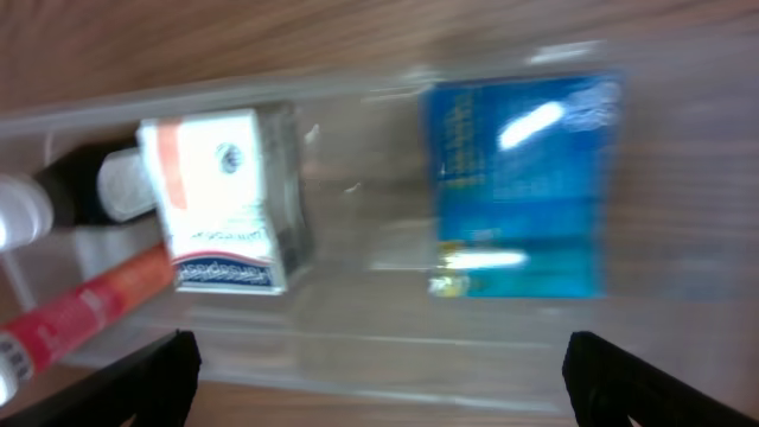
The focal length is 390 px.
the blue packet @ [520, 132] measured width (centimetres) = 7.8
